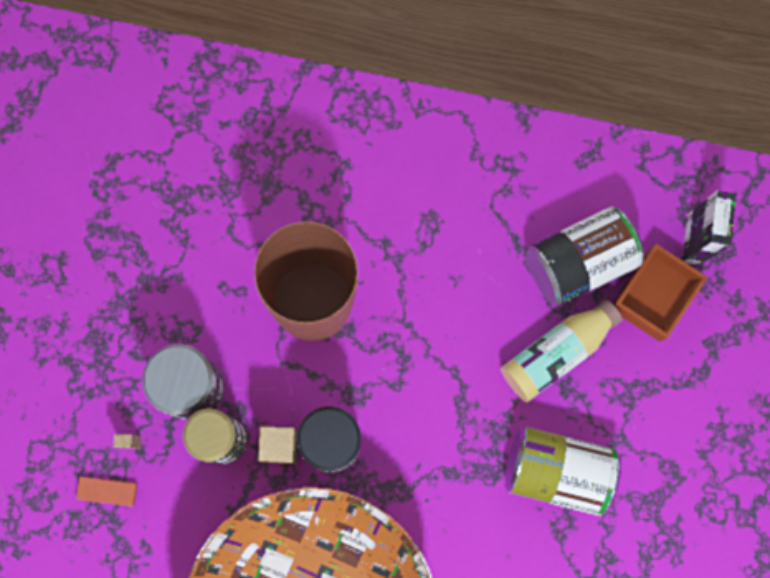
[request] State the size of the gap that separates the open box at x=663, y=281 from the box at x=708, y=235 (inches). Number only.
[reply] 0.4
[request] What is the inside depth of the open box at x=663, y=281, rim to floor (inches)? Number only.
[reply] 1.1
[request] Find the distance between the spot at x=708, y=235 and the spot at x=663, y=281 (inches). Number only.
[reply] 3.6
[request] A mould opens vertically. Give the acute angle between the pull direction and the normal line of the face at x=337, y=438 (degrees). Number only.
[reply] 0
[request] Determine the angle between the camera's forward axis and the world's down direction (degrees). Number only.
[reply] 11
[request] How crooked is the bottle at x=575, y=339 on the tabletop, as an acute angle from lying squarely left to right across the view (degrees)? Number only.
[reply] 37
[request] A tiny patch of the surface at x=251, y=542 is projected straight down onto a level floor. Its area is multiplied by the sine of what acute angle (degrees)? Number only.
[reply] 41
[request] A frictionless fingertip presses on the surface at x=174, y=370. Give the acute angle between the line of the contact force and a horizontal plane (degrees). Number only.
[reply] 90
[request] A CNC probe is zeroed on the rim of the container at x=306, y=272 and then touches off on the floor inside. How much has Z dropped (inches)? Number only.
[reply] 6.6
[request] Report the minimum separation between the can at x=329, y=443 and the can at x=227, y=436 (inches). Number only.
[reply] 2.4
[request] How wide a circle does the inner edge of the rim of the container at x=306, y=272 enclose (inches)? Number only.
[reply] 4.0
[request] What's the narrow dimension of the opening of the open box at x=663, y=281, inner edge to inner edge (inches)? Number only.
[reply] 2.4
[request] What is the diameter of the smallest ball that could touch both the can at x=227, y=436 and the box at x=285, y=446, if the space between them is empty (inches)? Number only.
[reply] 0.9
